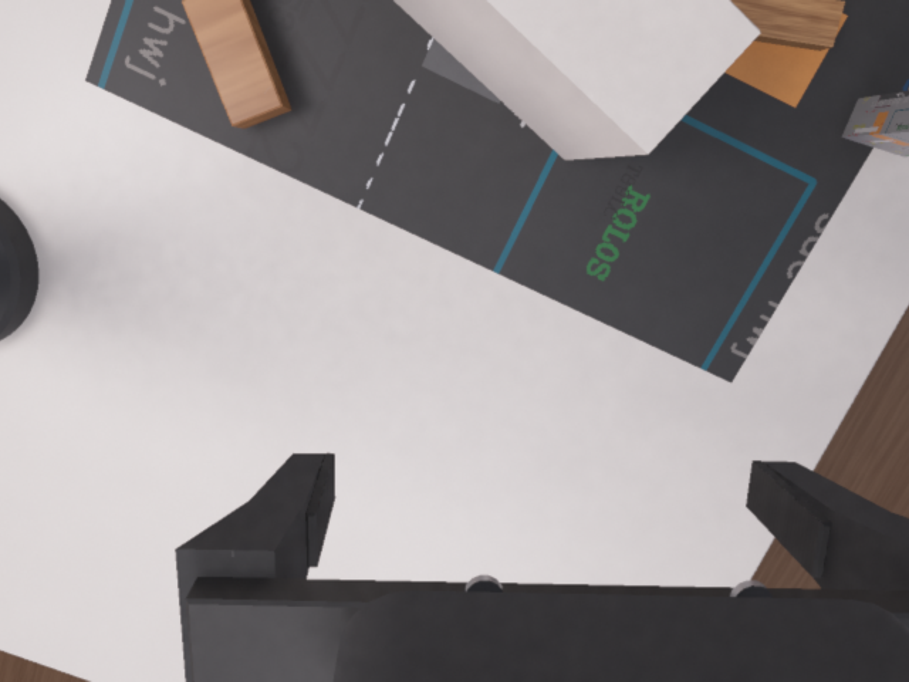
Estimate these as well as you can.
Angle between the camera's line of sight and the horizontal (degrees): 76
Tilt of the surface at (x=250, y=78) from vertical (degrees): 90
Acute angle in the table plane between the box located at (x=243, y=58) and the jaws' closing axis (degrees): 69
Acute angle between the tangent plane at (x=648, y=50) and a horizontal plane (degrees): 0
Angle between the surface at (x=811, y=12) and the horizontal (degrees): 0
